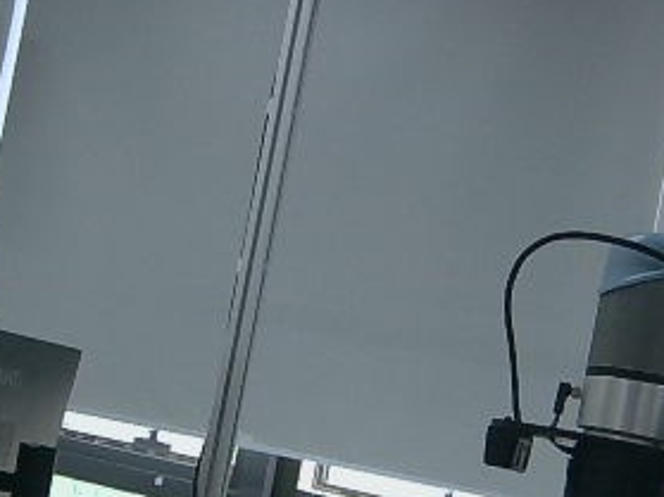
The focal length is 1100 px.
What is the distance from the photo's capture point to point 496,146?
2600 millimetres

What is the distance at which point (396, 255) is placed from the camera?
2.621m

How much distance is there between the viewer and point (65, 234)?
2.844 meters

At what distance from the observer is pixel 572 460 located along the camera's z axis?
835 mm

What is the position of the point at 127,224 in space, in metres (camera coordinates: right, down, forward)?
(-0.524, -0.061, 2.815)

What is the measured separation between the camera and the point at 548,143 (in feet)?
8.429

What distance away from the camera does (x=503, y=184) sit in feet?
8.472

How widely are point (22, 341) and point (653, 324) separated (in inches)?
27.72

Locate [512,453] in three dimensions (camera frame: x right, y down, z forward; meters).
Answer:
(0.141, 0.160, 0.862)

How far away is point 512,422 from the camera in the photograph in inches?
34.09

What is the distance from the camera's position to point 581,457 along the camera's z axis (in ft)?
2.712

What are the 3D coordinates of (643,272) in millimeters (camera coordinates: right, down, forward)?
(237, 19, 858)

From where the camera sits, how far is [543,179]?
255.8cm
